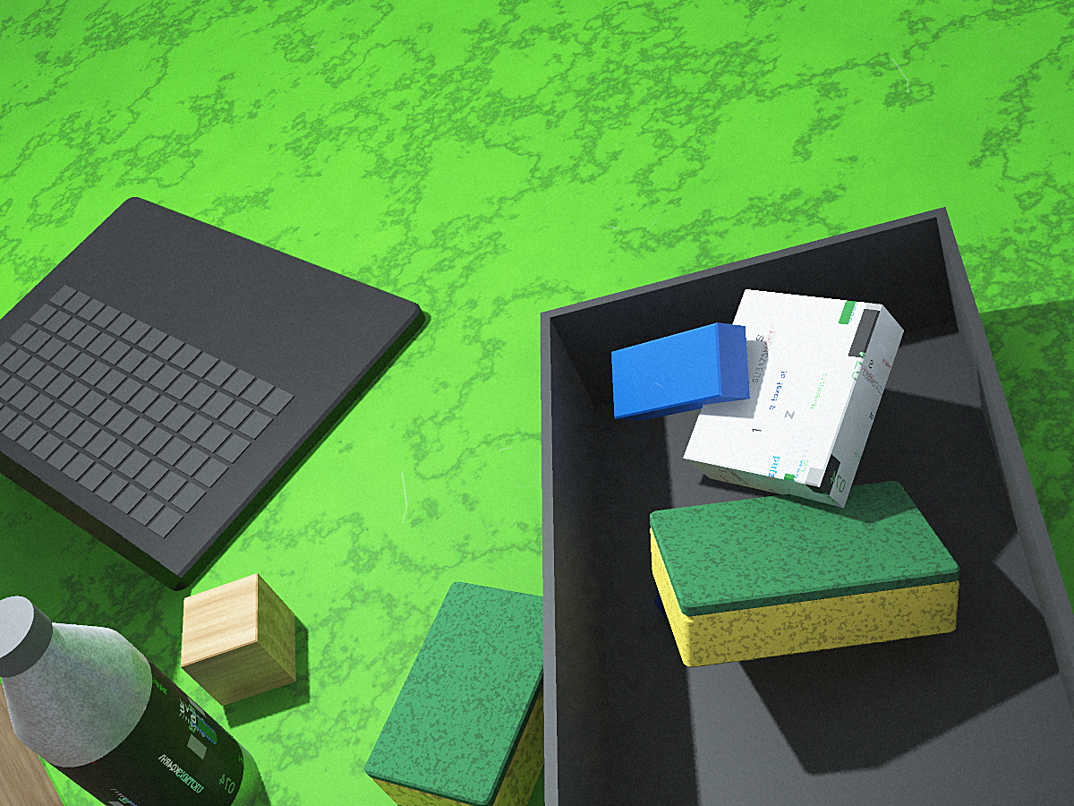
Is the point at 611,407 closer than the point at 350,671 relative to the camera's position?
No

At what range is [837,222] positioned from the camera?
76.1 centimetres

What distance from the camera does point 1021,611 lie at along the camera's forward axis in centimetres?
57.3

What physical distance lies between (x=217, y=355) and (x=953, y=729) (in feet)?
1.66

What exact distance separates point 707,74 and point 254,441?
374mm

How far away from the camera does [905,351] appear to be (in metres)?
0.68

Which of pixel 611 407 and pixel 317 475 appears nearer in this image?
pixel 611 407

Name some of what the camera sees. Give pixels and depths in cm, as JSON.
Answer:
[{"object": "laptop", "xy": [181, 381], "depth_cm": 85.3}]

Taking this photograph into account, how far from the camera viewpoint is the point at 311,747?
25.90 inches

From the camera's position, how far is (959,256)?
61.3cm

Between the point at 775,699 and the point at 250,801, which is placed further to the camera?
the point at 250,801

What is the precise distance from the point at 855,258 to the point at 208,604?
0.36 m

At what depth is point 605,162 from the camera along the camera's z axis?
0.87 metres

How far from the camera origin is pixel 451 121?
956 mm

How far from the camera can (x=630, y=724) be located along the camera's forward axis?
603 mm

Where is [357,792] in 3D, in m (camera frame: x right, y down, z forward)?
(-0.083, 0.180, 0.633)

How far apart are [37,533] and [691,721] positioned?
44.2 cm

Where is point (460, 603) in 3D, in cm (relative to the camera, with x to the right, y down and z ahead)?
(-3.6, 9.3, 63.8)
